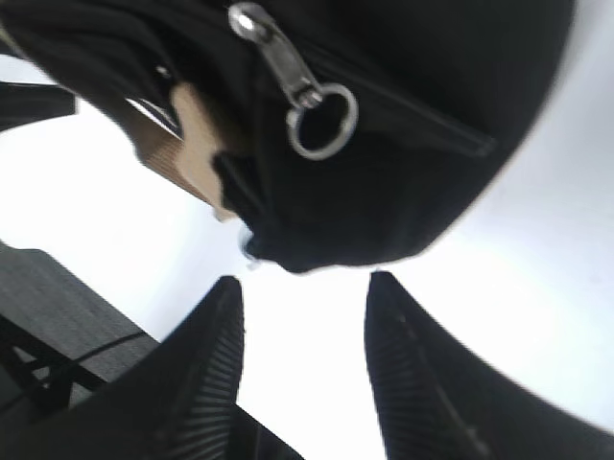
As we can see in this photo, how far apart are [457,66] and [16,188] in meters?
0.442

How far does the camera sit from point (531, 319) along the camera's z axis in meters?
0.282

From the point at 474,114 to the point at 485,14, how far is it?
52mm

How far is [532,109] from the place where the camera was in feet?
0.844

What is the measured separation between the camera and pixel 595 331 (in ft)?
0.880

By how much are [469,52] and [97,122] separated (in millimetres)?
316

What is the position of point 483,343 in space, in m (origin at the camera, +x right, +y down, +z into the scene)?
(0.109, 0.082, 0.297)

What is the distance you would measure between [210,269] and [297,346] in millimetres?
95

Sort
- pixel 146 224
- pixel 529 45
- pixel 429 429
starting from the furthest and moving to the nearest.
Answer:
pixel 146 224
pixel 529 45
pixel 429 429

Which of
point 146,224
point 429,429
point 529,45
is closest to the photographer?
point 429,429

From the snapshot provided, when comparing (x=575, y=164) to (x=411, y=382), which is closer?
(x=411, y=382)

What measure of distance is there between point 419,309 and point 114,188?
38.0cm

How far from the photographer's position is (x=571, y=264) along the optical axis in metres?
0.267

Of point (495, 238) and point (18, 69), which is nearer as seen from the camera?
point (495, 238)

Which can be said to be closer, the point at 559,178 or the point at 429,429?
the point at 429,429

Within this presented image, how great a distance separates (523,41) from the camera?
0.249 meters

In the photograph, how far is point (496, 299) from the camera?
289mm

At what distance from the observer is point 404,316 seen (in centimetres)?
9.4

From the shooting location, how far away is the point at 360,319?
333 millimetres

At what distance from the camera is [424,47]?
26.5 cm

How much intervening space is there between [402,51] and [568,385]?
21.8cm

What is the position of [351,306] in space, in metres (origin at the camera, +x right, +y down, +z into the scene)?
(0.030, 0.067, 0.335)

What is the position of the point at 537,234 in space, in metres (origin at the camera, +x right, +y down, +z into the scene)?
(0.131, 0.012, 0.272)
